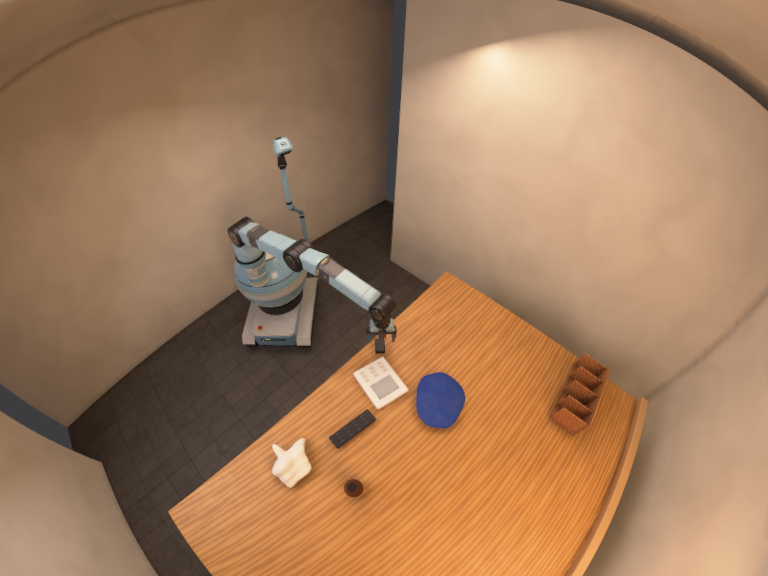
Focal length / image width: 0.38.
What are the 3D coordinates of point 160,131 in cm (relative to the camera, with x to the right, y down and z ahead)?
(-137.9, -96.6, 123.9)

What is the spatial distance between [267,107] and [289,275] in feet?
4.16

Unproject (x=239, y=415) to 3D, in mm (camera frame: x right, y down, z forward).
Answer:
(-1008, 889, 1727)

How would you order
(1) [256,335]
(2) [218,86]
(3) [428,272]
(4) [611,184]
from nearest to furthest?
1. (4) [611,184]
2. (2) [218,86]
3. (1) [256,335]
4. (3) [428,272]

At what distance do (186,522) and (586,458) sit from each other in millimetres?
1732

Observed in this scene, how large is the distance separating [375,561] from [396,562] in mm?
75

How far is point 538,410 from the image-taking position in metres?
1.11

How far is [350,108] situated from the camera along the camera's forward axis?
7.548 feet

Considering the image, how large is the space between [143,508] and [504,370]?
8.356 ft

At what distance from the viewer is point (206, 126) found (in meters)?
1.47

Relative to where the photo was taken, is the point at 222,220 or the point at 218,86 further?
the point at 222,220

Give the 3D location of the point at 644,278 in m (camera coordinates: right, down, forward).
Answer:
(1.461, -0.053, 1.173)

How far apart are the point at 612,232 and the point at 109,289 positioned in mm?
3209

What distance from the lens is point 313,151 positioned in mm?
2303

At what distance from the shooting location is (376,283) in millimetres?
2584

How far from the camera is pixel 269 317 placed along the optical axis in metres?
2.04

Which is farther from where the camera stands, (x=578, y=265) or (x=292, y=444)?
(x=578, y=265)

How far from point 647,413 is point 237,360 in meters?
3.08

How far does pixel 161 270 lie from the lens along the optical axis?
174.5cm

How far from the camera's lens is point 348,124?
7.884 feet

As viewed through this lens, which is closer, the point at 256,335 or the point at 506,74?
the point at 506,74

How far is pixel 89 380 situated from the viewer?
1.46 m

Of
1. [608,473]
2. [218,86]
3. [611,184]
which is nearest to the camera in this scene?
[608,473]
